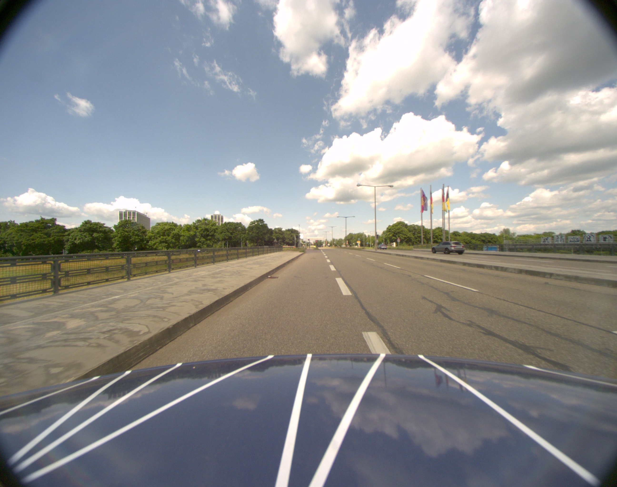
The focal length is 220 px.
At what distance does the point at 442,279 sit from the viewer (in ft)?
29.7

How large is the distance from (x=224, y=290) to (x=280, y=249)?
3210 centimetres

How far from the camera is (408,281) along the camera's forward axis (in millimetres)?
8877

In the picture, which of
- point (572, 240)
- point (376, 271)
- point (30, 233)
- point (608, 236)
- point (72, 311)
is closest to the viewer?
point (72, 311)

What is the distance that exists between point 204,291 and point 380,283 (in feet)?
20.9

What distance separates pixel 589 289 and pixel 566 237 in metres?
53.2

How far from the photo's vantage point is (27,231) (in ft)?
214

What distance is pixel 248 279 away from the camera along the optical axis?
907 cm

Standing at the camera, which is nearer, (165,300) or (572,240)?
(165,300)

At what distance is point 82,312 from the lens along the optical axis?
15.7ft

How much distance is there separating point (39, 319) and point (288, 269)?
10.9m

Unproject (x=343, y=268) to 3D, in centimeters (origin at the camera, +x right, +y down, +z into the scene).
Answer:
(221, 146, 1413)

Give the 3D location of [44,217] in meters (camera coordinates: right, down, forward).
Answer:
(-85.40, -9.01, 69.69)

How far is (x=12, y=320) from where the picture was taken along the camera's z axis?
427cm

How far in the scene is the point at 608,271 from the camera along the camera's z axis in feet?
36.9

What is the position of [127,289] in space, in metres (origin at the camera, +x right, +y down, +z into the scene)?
(-6.06, 1.43, 7.19)

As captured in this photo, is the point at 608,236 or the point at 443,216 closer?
the point at 608,236

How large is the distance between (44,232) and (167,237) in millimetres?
35036

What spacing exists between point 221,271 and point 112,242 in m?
91.2

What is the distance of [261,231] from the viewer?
6923cm

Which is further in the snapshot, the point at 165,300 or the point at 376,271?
the point at 376,271

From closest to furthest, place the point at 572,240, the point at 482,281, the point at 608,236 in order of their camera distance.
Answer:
the point at 482,281, the point at 608,236, the point at 572,240

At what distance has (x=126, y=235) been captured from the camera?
235ft
